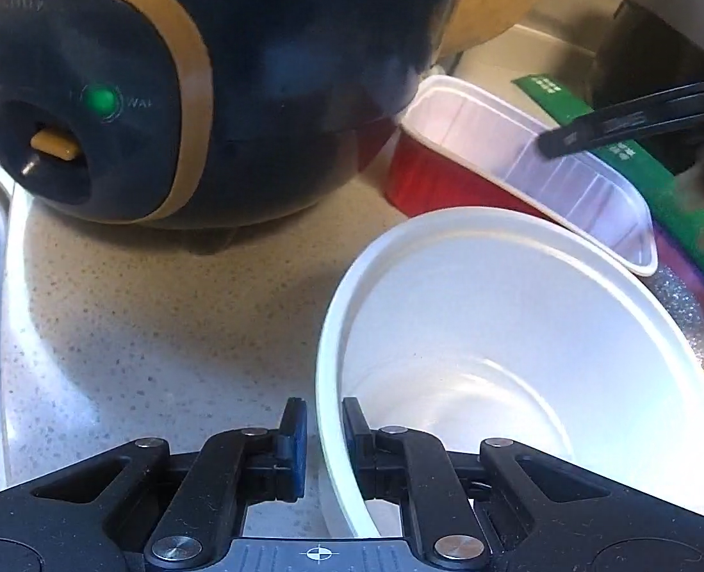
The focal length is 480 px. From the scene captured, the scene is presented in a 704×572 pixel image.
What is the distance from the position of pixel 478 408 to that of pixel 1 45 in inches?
9.88

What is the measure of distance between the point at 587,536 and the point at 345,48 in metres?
0.152

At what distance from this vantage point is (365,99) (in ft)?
0.574

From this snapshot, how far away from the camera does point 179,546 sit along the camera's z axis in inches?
2.36

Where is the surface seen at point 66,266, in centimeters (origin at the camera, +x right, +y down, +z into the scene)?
(-14.7, -1.1, 21.4)

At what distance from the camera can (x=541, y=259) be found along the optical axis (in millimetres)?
210

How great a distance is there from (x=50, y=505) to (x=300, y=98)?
142 millimetres

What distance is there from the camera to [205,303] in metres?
0.225

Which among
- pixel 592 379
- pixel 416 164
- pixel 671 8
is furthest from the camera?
pixel 671 8

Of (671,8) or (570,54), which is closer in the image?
(671,8)

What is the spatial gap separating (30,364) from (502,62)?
616mm

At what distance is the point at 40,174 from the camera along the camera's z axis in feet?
0.536

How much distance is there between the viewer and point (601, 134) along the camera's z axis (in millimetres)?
255

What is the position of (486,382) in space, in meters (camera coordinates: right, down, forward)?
(0.068, 0.048, 0.230)

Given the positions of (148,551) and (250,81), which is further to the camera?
(250,81)

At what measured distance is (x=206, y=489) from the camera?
0.245 ft

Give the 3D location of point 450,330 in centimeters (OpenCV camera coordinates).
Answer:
(4.7, 2.1, 22.1)

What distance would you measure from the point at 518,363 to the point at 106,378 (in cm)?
19.8

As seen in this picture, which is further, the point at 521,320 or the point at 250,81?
the point at 521,320

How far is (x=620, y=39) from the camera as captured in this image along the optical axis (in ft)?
1.440

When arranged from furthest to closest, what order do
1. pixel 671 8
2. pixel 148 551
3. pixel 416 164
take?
pixel 671 8, pixel 416 164, pixel 148 551

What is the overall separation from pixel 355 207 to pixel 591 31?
557mm

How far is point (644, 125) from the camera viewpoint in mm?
231
